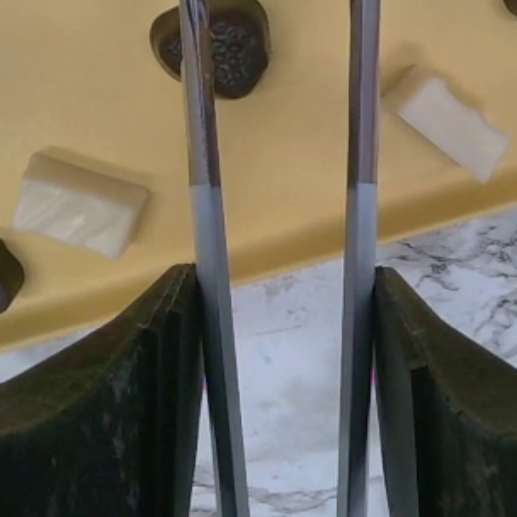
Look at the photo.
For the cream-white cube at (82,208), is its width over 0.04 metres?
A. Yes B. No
B

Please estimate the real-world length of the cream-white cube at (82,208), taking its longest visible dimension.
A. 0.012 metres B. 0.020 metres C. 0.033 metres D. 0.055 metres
C

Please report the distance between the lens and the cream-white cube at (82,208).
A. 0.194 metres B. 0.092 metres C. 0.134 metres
A

